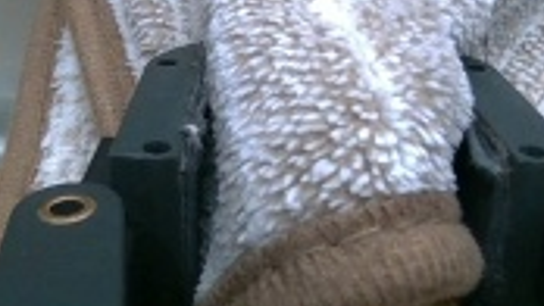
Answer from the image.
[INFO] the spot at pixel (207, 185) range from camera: 83 millimetres
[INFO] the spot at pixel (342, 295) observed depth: 70 millimetres
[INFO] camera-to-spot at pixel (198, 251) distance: 81 millimetres
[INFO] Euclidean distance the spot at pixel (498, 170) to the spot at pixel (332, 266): 23 millimetres
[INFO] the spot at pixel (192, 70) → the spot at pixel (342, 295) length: 38 millimetres
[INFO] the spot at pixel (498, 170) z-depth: 77 millimetres
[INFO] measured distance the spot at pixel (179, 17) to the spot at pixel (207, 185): 33 millimetres
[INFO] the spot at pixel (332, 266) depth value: 70 millimetres
